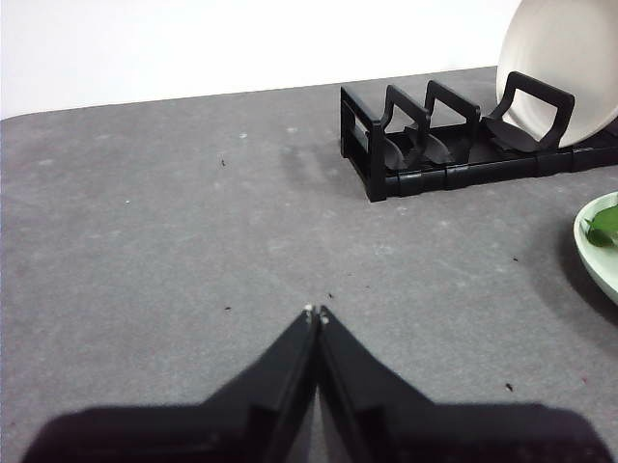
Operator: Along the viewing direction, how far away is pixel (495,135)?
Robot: 500 mm.
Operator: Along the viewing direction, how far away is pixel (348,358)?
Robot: 95 mm.
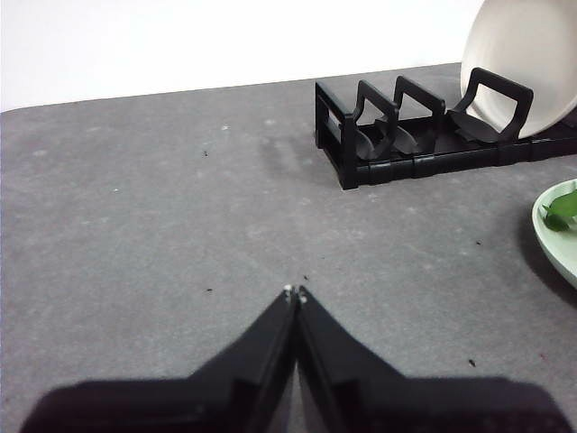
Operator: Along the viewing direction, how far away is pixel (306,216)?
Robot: 387 mm.
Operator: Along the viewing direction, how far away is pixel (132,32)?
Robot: 669 mm.
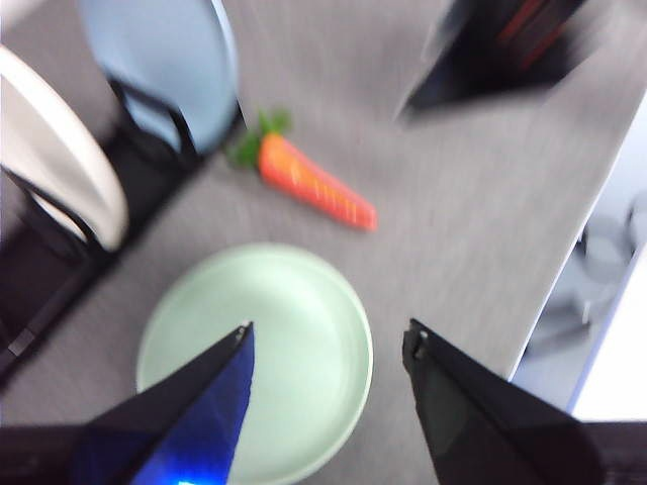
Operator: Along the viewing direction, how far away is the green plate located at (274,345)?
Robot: 402 mm.
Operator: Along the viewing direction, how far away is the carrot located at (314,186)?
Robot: 441 mm.
